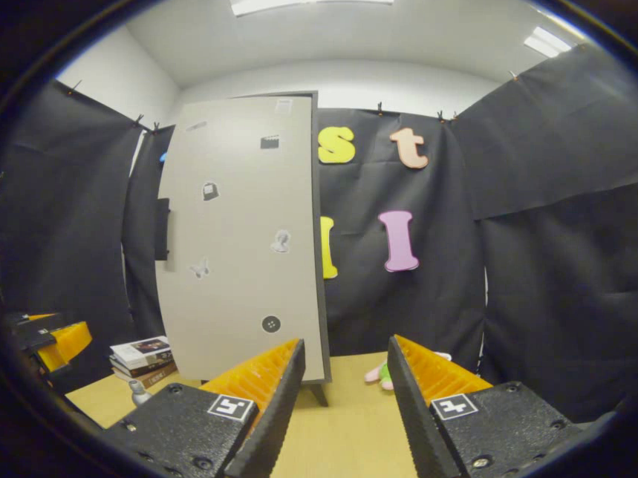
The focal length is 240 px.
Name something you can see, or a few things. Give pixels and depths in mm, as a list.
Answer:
- plush toy (381, 375): 623 mm
- cabinet (239, 235): 499 mm

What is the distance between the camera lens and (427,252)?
1.037 metres

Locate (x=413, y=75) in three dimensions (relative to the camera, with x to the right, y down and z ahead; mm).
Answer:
(626, -1343, 1226)

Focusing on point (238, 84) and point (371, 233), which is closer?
point (371, 233)

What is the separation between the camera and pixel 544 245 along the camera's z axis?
62.0 cm

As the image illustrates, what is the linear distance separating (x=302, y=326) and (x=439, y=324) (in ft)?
2.723

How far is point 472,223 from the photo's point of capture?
100.1 centimetres

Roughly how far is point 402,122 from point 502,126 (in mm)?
570

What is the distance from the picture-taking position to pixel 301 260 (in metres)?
0.499

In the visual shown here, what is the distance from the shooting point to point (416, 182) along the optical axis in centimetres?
107.4

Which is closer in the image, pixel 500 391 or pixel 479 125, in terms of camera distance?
pixel 500 391

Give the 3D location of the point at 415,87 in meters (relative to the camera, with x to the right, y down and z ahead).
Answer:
(0.605, -1.164, 1.195)

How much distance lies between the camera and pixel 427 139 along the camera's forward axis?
1.107 meters

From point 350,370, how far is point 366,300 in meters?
0.373

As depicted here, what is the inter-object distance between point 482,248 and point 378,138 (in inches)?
33.18

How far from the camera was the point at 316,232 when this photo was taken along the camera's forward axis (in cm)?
50.8

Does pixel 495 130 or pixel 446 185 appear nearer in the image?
pixel 495 130

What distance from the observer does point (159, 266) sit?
0.489 m
